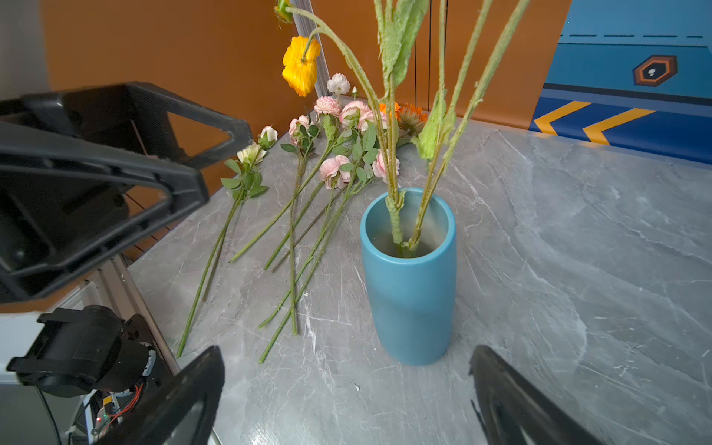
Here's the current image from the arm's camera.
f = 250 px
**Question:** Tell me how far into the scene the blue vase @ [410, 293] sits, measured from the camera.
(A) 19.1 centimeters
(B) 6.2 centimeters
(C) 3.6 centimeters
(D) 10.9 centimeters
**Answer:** A

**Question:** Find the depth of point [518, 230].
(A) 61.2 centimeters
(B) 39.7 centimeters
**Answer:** B

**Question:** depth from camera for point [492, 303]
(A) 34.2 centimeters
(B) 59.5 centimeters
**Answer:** A

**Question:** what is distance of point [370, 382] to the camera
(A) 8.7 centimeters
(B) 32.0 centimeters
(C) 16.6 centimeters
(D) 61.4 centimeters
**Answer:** B

